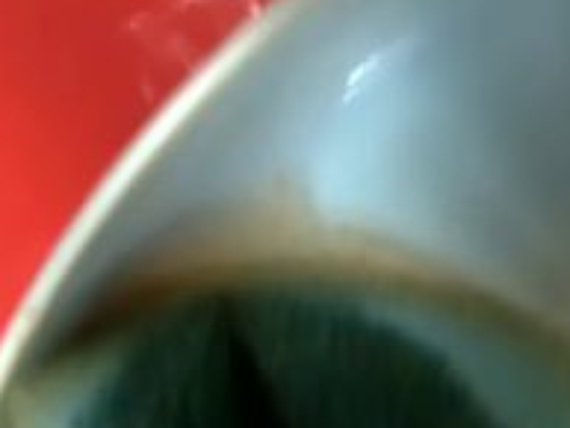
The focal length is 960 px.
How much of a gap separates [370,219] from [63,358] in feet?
0.110

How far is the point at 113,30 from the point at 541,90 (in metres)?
0.040

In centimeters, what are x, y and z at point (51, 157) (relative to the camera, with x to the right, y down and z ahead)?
(-2.2, -0.5, 9.1)

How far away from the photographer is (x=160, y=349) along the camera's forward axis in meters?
0.092

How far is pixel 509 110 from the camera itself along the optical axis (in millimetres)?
94

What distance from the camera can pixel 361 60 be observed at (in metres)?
0.091

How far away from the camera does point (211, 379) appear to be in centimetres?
9.1

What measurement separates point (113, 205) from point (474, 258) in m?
0.036

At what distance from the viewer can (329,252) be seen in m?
0.096

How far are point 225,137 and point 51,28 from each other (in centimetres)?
1.8

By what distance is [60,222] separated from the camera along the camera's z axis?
93 millimetres

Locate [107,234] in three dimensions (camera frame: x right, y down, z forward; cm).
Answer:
(-1.7, 0.2, 9.4)

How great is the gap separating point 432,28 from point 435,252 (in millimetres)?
22

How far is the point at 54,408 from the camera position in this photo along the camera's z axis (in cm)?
9.2

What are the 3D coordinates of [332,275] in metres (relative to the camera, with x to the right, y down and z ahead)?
(0.005, 0.006, 0.096)

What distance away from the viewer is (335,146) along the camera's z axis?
0.094 m

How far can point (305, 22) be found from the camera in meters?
0.090
